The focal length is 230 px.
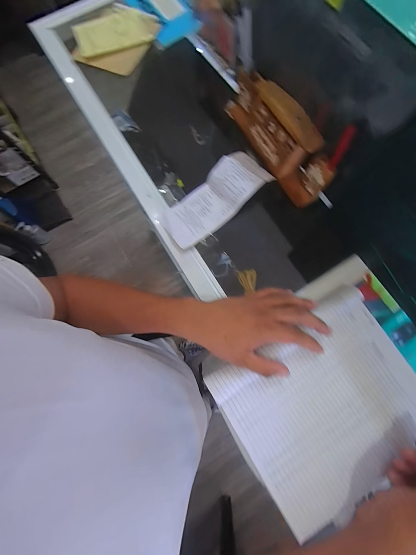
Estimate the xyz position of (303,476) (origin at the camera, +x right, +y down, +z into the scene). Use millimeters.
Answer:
(121, 251, 285)

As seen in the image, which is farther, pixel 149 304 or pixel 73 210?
pixel 73 210

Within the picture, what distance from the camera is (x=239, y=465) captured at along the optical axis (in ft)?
3.922

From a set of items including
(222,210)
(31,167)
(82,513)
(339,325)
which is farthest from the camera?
(31,167)

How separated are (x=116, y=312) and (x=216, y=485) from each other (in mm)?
1312

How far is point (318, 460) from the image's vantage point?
0.290 metres

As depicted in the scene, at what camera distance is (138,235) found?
1543 millimetres

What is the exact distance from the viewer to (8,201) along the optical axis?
1.315 metres

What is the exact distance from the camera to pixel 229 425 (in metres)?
0.299

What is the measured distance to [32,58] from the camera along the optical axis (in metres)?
1.546

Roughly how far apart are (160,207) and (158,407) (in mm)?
300

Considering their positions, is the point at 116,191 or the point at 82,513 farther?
the point at 116,191

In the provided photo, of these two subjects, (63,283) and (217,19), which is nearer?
(63,283)

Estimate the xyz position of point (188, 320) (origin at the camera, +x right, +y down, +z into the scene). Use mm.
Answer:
(-25, 58, 300)

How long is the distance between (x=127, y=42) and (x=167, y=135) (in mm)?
229

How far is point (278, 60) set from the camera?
1.129 feet

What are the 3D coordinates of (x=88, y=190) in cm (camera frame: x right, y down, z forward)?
(-82.7, -60.5, 156.8)

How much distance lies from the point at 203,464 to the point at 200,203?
4.471 ft

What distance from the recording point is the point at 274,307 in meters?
0.301

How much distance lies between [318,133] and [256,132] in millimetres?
107

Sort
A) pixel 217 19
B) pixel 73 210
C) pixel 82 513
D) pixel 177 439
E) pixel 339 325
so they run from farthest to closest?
pixel 73 210 > pixel 217 19 > pixel 339 325 > pixel 177 439 > pixel 82 513

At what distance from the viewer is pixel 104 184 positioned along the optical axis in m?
1.558

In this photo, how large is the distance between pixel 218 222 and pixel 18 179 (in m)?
1.537
